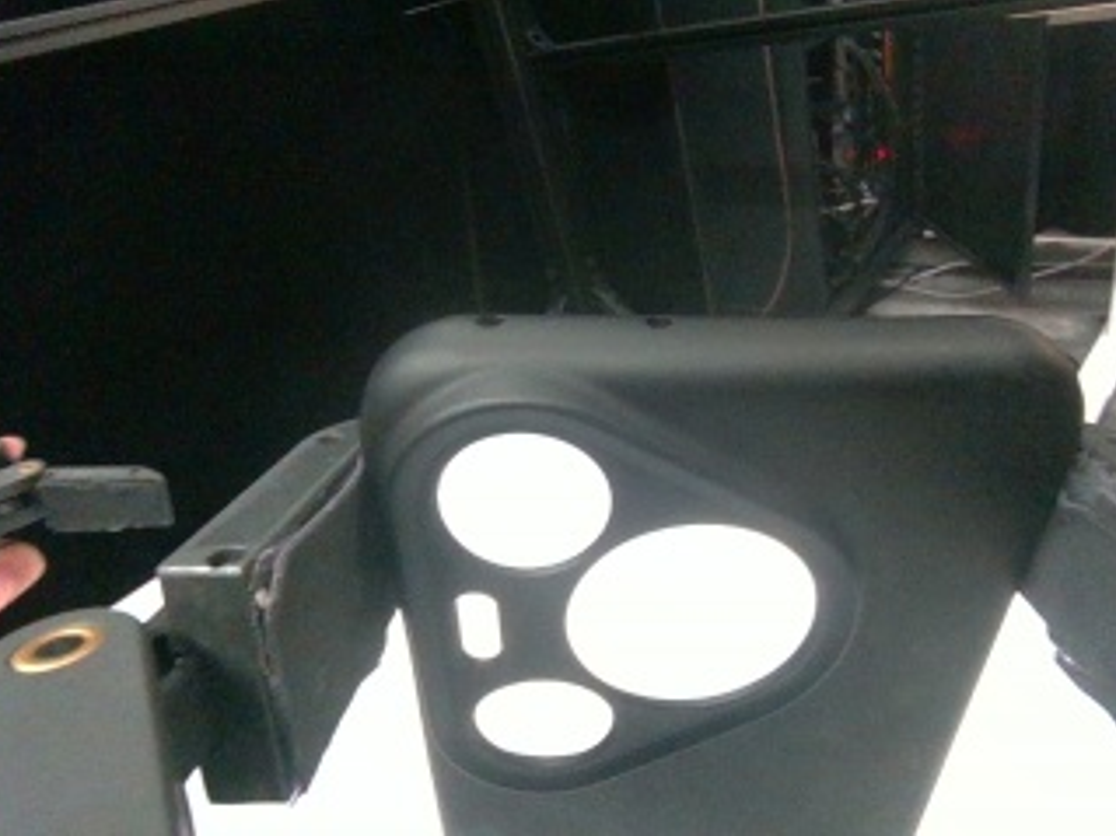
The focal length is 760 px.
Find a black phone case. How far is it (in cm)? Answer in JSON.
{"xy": [715, 575], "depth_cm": 8.3}
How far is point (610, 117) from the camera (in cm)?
148.7
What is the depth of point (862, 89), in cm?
190.6
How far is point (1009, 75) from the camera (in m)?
1.473
